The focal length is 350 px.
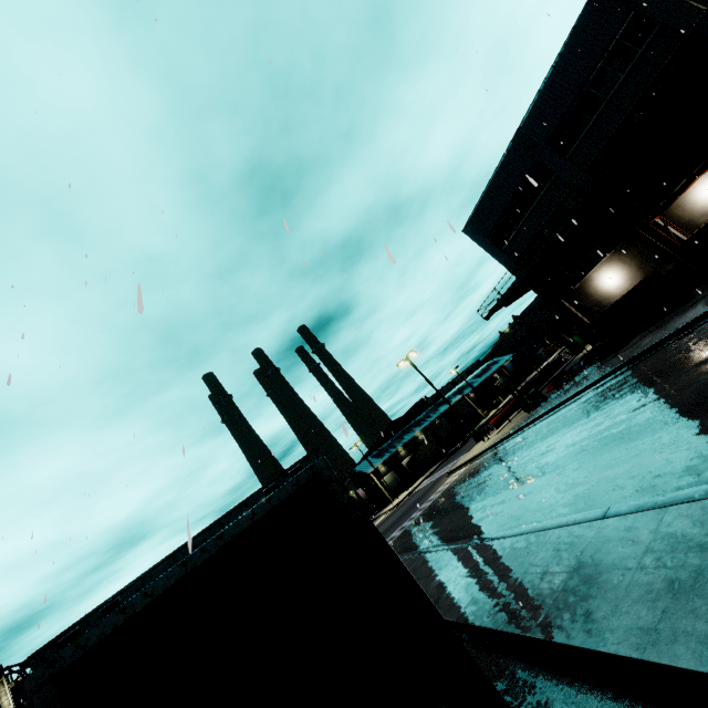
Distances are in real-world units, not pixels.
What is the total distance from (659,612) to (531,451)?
43.2 feet

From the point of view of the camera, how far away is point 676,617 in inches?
144

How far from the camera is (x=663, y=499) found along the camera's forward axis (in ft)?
17.9

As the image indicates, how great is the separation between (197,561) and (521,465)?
15.4 meters

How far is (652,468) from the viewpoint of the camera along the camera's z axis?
23.4ft

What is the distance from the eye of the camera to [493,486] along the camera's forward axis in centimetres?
1584

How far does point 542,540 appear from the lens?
732cm

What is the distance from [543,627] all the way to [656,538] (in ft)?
6.58

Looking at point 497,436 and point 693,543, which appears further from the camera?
point 497,436

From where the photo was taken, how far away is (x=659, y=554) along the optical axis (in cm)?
457

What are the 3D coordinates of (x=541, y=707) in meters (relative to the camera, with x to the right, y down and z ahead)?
(2.43, 4.59, 4.59)

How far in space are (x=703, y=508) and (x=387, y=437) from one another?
61.6m

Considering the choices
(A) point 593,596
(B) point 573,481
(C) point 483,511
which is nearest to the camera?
(A) point 593,596

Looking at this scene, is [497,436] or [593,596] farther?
[497,436]

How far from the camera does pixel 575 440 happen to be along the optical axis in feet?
41.0

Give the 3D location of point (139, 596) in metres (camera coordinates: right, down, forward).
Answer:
(-1.69, 1.92, 2.80)

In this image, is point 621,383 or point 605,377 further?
point 605,377

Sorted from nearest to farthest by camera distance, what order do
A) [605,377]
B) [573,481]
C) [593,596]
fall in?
[593,596] → [573,481] → [605,377]

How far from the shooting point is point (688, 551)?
428 cm

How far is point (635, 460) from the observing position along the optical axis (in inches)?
312

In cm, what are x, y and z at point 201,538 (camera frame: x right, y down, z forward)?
(-134, 162, 312)

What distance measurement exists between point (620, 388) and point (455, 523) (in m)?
8.65

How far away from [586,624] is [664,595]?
1.02m
